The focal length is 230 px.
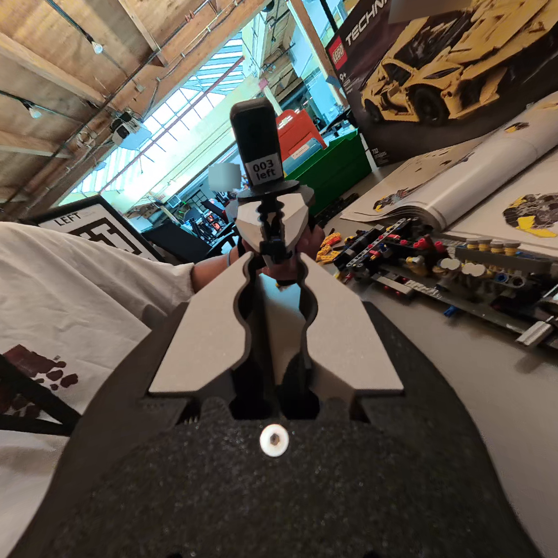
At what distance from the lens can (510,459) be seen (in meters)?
0.108

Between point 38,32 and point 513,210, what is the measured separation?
469.7 cm

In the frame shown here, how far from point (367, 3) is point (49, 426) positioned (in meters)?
0.667

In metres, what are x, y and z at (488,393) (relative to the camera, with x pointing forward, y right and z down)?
(0.131, 0.117, 0.064)

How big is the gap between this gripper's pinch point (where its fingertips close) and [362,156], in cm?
52.0

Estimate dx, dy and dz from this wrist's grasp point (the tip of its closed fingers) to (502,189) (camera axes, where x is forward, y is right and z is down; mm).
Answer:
(87, 229, -77)

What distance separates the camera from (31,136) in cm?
370.7

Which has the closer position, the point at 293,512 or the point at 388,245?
the point at 293,512

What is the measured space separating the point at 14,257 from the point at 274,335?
0.342 meters

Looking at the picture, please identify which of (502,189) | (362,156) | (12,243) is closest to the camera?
(502,189)

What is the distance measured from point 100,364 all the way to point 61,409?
71 mm

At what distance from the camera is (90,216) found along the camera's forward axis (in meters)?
0.715

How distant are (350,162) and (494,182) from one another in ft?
1.197

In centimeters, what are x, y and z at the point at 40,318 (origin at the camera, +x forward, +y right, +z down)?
(27.3, -27.8, 4.6)

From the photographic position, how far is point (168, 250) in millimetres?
1360

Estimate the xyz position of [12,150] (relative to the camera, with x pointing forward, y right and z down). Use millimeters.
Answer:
(3276, -3727, -1803)

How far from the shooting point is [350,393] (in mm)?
63

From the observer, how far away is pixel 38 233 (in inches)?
13.18

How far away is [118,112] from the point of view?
4156mm

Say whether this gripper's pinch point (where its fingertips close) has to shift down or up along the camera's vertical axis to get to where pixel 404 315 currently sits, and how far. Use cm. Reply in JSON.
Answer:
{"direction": "down", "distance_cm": 4.7}

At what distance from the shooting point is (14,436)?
204 mm

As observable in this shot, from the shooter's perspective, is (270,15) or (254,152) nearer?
(254,152)

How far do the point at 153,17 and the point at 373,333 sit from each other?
18.157 feet

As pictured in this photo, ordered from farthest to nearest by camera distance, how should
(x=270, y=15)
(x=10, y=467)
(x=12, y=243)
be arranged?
(x=270, y=15)
(x=12, y=243)
(x=10, y=467)

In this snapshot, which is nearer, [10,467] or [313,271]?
[313,271]

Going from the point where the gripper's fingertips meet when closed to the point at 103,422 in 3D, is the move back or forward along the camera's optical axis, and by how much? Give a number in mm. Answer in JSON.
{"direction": "back", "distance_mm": 96}

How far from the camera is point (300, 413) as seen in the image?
0.635 ft
